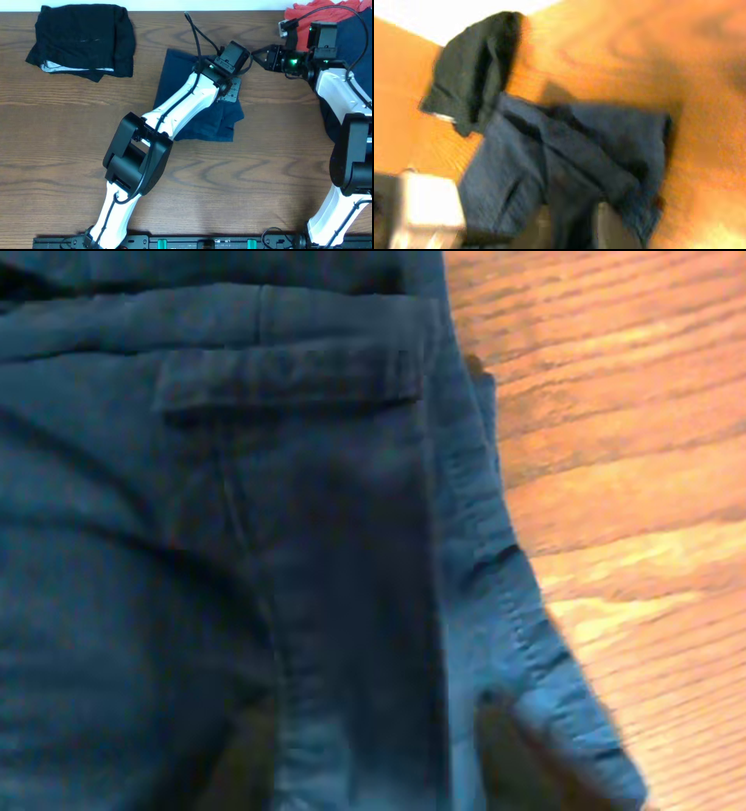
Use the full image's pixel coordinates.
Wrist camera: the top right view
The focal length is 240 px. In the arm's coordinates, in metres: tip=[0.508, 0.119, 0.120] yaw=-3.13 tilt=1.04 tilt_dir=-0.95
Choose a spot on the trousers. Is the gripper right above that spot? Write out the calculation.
Trousers: at (575, 156)
Where the gripper would land: (693, 223)
Gap right in the picture ≈ -0.086 m
Gap up in the picture ≈ 0.061 m
Picture right, in the arm's axes = (cos(yaw), sin(yaw)) = (cos(-3.13), sin(-3.13)) = (-1.000, -0.012)
Picture up, in the arm's axes = (-sin(yaw), cos(yaw)) = (0.012, -1.000)
Move = gap right × picture right + gap up × picture up = -0.086 × (-1.000, -0.012) + 0.061 × (0.012, -1.000) = (0.087, -0.060) m
Target = tip + move = (0.508, 0.119) + (0.087, -0.060) = (0.595, 0.059) m
Distance to move = √(0.087² + (-0.060)²) = 0.106 m
Lined up (within 0.02 m)? 0.106 ≥ 0.02, so no
